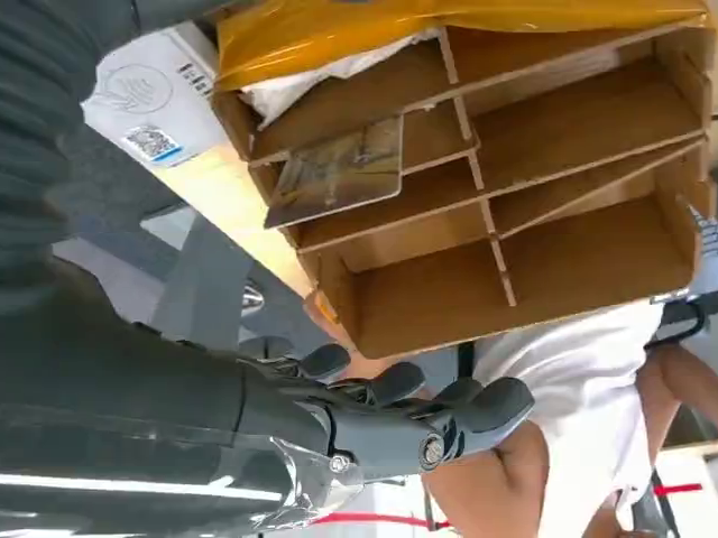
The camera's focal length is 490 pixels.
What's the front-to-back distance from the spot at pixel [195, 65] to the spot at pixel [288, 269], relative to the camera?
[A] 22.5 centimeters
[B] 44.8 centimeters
[A]
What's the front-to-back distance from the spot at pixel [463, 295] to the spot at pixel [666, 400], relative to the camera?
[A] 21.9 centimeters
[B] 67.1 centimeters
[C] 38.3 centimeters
[B]
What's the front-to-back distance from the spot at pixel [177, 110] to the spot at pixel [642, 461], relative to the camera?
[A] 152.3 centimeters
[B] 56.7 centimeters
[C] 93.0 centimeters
[B]
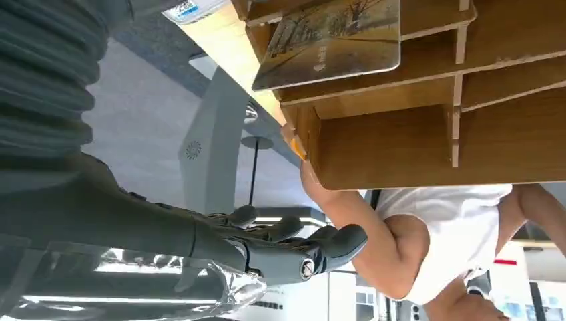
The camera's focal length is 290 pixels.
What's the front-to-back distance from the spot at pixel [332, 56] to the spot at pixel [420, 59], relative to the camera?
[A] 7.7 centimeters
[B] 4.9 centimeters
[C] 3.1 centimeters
[B]
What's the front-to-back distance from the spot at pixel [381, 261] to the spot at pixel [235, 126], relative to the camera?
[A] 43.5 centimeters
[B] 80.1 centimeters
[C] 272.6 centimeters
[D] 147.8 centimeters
[B]
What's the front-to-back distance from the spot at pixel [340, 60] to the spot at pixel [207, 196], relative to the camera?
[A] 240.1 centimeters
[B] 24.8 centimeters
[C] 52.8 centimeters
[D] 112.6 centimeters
[D]
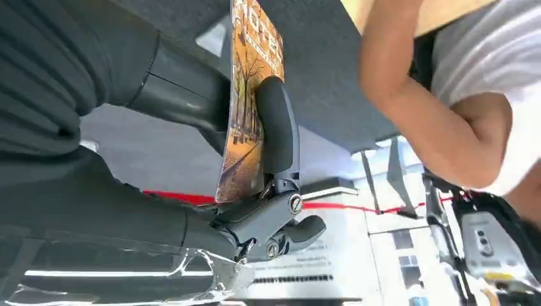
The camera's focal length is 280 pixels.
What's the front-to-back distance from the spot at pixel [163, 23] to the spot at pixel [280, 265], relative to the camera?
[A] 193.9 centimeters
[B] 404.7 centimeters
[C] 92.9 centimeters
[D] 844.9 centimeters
[B]
